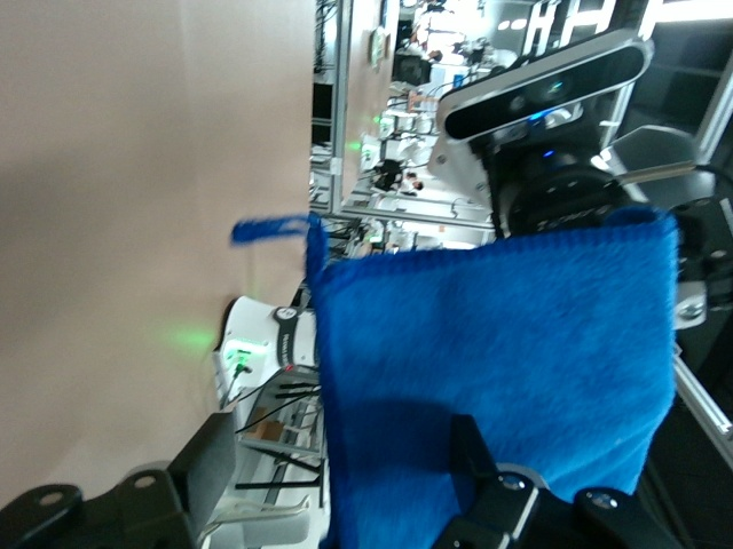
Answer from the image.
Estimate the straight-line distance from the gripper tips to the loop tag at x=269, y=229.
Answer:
0.084 m
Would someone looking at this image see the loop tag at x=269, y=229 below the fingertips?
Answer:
No
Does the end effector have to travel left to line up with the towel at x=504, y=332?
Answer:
No
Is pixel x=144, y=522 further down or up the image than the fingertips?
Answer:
Down
